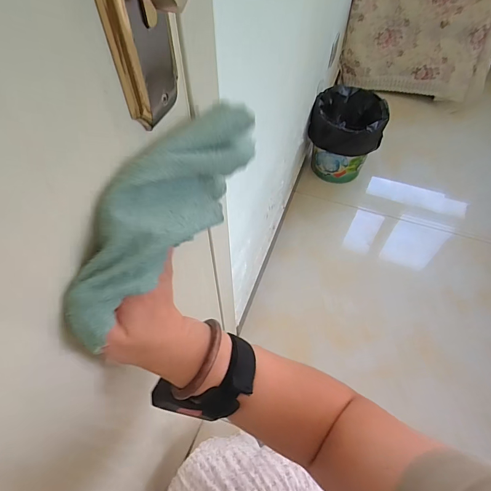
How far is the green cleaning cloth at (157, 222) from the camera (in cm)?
26.6
